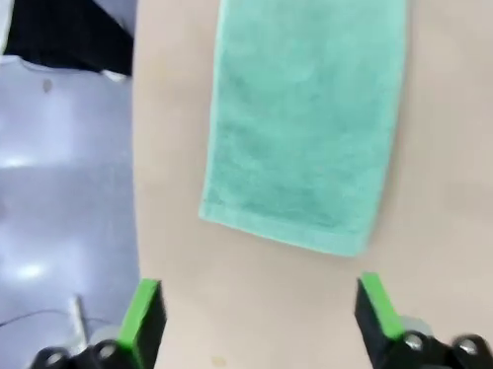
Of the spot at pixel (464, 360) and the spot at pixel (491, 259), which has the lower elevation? spot at pixel (491, 259)
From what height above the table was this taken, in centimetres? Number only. 31.9
